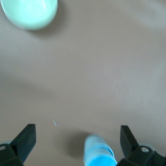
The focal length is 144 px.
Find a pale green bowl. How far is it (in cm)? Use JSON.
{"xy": [28, 6], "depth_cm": 39.8}
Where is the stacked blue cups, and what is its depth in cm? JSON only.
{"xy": [98, 153], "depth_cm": 32.9}
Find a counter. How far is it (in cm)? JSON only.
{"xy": [116, 69], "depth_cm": 43.7}
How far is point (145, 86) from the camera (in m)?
0.448
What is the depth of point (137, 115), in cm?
44.9
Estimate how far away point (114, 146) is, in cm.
44.6
